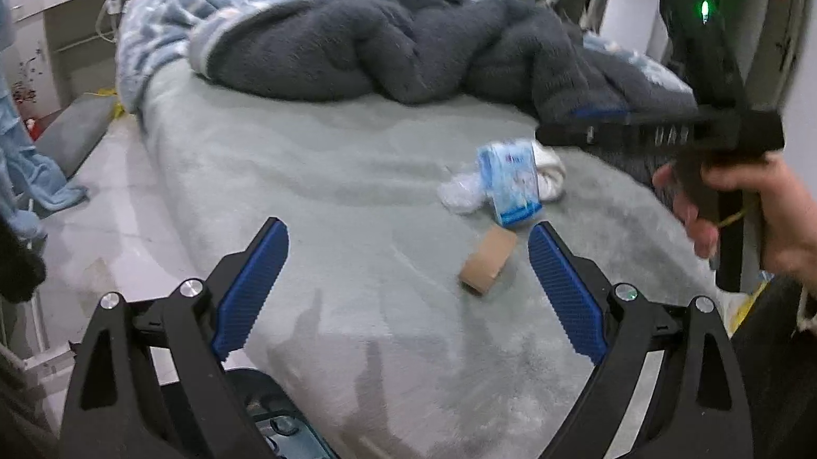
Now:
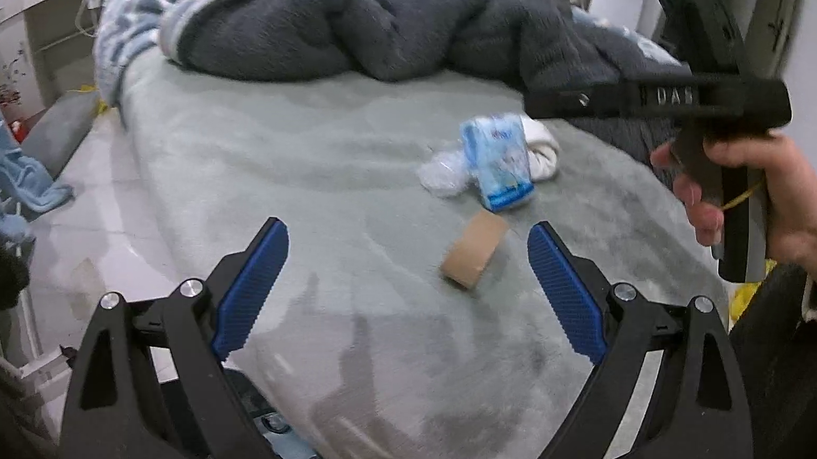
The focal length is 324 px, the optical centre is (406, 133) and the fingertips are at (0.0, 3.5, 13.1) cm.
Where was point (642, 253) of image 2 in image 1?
[640, 268]
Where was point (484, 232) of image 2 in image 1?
[497, 245]
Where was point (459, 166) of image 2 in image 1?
[476, 186]
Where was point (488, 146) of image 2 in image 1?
[502, 169]
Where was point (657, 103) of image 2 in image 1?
[654, 145]
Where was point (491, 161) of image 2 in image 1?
[504, 182]
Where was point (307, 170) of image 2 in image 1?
[335, 186]
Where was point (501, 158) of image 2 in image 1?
[513, 180]
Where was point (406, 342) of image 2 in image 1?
[424, 341]
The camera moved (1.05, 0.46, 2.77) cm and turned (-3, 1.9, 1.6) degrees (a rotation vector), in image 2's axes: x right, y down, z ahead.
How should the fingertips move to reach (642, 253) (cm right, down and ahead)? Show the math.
Same point in image 1: (640, 268)
Lens distortion: too large to triangulate
Depth by eye ≈ 21.7 cm
Right of the camera ≈ 21.2 cm
Down from the camera ≈ 10.7 cm
Offset = (right, down, depth) - fingertips = (21.2, 10.7, 21.7) - (0.0, 3.5, 13.1) = (21.2, 7.2, 8.6) cm
Is that point where the fingertips would close? no
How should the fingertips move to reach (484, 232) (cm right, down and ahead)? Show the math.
Same point in image 1: (497, 245)
Lens distortion: small
Without the rotation = (497, 245) rotated by (3, -1.9, -1.6) degrees = (487, 223)
Parallax in y = 223 - 232 = -9 px, too small to triangulate
Depth by eye ≈ 17.6 cm
Right of the camera ≈ 4.5 cm
Down from the camera ≈ 5.7 cm
Offset = (right, down, depth) - fingertips = (4.5, 5.7, 17.6) - (0.0, 3.5, 13.1) = (4.5, 2.2, 4.5) cm
Is that point where the fingertips would close? no
